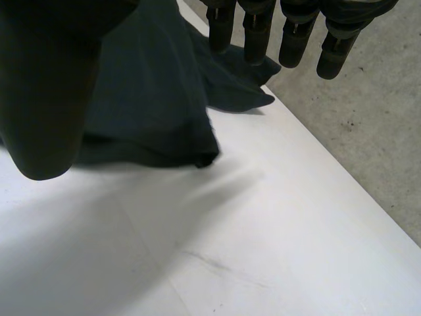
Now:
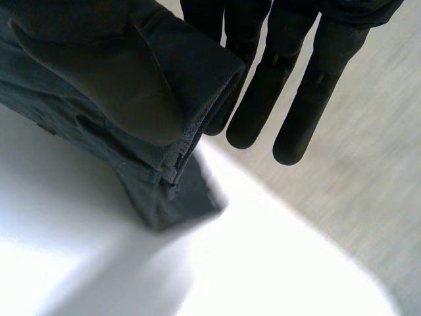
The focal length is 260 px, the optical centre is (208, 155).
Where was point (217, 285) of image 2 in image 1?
[327, 255]
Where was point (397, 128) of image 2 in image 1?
out of view
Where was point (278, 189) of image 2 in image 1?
[371, 180]
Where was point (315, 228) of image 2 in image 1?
[408, 228]
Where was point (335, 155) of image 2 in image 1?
out of view
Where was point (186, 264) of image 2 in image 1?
[300, 229]
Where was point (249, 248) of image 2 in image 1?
[350, 230]
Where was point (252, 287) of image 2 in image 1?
[357, 267]
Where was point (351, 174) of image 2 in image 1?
out of view
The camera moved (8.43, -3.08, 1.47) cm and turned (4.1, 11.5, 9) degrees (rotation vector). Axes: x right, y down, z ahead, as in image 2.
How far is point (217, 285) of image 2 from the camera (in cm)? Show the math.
In image 1: (327, 255)
Lens distortion: small
Corrected for the turn = (327, 255) rotated by (-4.1, -11.5, -9) degrees = (285, 253)
Shift in x = 285 - 217 = 68 px
Pixels from centre = 285 - 208 = 77 px
Depth = (focal length * move right - pixels from centre * move ahead) / shift = (260 * 8.43 - 77 * 1.47) / 68 = (2191.8 - 113.19) / 68 = 2078.61 / 68 = 30.6 cm
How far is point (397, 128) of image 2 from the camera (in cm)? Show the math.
In image 1: out of view, so can't triangulate
Depth by eye ≈ 50.4 cm
